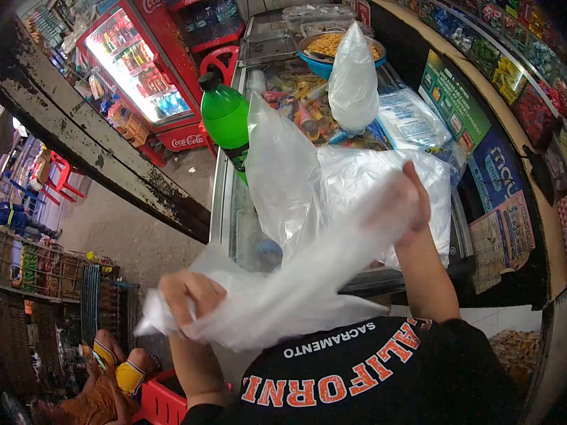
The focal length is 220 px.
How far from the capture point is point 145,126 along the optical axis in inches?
55.84

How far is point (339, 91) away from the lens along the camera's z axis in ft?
1.23

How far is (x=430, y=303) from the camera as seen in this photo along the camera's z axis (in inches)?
8.60

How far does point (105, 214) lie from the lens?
1985mm

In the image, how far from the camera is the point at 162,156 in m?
1.89

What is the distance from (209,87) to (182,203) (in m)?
0.93

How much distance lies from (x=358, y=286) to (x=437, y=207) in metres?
0.38

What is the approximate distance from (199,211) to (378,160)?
0.52 meters

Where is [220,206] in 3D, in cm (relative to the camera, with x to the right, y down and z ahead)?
(-16.2, -1.5, 54.3)

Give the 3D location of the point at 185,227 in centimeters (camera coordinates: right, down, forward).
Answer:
(-26.6, 4.0, 54.9)

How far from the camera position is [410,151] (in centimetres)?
46.6

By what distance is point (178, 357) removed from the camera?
9.43 inches

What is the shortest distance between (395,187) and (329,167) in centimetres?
39.6

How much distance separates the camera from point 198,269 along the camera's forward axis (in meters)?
0.27

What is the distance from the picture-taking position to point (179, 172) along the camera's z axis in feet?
5.68

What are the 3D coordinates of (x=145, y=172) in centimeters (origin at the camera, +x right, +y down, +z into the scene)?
(-29.8, -8.9, 40.0)
